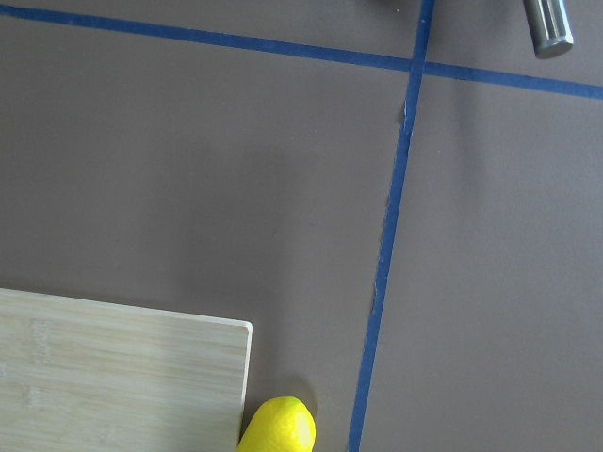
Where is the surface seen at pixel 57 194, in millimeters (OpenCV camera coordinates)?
(-211, -26, 375)

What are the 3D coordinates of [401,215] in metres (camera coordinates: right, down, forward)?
(0.084, -0.008, 0.363)

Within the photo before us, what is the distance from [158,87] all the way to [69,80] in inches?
3.07

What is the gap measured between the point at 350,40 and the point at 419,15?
0.198 feet

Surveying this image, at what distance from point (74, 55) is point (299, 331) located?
0.997 feet

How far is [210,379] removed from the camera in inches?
14.35

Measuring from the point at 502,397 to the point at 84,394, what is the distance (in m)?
0.35

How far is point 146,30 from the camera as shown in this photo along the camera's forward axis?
36.5cm

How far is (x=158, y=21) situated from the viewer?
1.198 feet

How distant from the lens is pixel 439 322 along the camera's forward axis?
1.200 feet

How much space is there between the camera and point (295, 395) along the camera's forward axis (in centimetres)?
37.3

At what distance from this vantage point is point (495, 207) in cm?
36.0

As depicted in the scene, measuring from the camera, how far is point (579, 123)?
0.35 m

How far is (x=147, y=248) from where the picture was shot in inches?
14.69

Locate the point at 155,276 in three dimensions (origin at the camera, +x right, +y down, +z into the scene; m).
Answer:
(-0.125, 0.045, 0.374)

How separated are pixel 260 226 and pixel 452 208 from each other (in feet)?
0.53

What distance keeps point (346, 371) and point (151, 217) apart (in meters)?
0.21

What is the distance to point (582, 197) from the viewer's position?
357 millimetres
